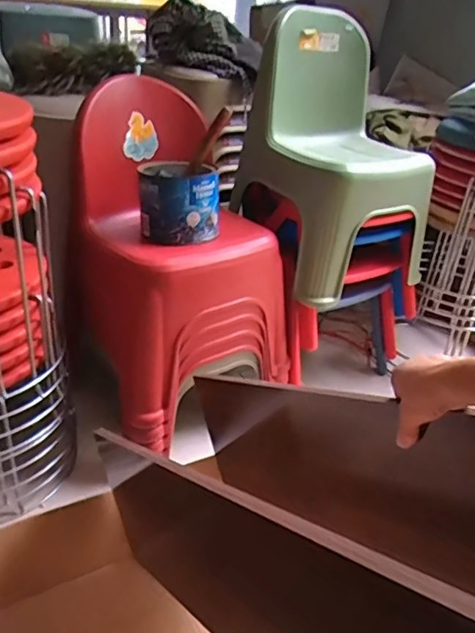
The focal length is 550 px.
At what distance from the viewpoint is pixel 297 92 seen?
53.10 inches

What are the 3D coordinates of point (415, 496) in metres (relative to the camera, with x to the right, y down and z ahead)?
(0.308, 0.314, 0.954)

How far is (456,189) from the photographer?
1.311m

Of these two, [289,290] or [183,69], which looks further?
[183,69]

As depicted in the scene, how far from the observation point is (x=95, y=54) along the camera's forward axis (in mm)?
1268

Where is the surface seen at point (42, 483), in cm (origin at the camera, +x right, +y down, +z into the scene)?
(-38.9, 33.5, 110.8)

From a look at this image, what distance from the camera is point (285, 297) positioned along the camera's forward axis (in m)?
1.238

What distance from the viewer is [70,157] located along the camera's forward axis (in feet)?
3.686

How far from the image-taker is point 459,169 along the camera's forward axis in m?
1.287

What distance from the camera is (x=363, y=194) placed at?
1.065 meters

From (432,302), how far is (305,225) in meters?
0.466

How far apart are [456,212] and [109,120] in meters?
0.820

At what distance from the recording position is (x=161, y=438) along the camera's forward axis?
1121 mm

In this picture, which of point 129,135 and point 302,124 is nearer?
point 129,135

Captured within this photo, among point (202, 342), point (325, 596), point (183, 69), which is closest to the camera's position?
point (325, 596)

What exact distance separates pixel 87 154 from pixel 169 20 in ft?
1.627

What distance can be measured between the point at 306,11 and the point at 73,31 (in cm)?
75.0

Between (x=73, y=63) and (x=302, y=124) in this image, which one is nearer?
(x=73, y=63)

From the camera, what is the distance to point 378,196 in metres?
1.102

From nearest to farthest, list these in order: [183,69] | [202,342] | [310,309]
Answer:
[202,342] < [310,309] < [183,69]

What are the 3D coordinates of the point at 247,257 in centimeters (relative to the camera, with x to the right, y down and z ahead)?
(1.8, -11.3, 106.8)

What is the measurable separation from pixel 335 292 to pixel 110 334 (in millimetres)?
488

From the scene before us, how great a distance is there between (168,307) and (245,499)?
21.93 inches
